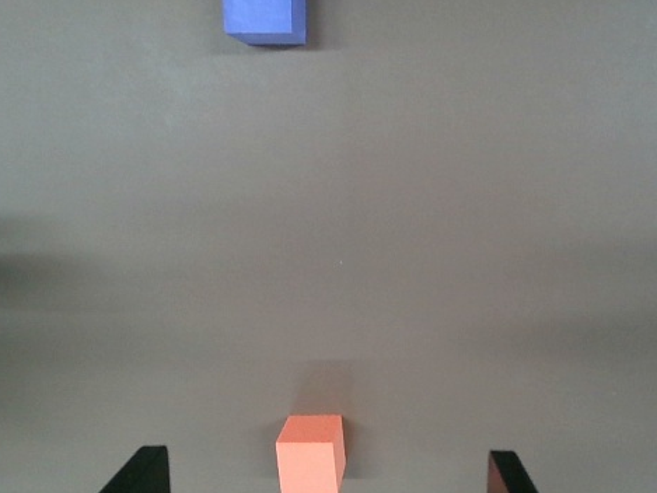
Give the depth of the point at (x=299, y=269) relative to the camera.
approx. 574 mm
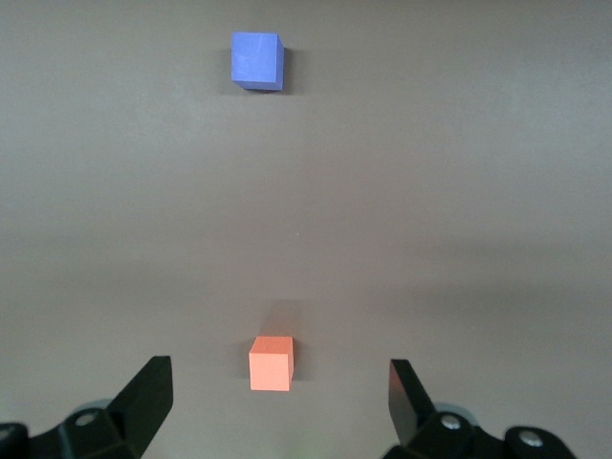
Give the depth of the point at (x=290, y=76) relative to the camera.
approx. 540 mm
